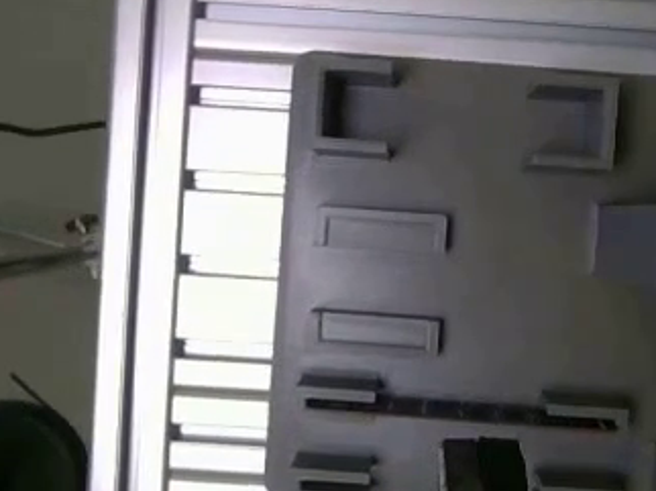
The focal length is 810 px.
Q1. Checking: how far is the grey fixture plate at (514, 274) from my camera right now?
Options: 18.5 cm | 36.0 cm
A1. 36.0 cm

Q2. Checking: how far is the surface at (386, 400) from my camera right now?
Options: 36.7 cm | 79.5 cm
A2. 36.7 cm

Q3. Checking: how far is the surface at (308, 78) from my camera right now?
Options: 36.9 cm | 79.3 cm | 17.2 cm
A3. 36.9 cm

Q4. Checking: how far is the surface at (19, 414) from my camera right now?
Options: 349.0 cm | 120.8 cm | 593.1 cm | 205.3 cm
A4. 120.8 cm

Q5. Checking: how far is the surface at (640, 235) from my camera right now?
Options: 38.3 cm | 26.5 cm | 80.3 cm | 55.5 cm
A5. 26.5 cm

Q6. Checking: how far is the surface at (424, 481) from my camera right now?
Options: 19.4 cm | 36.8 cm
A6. 36.8 cm

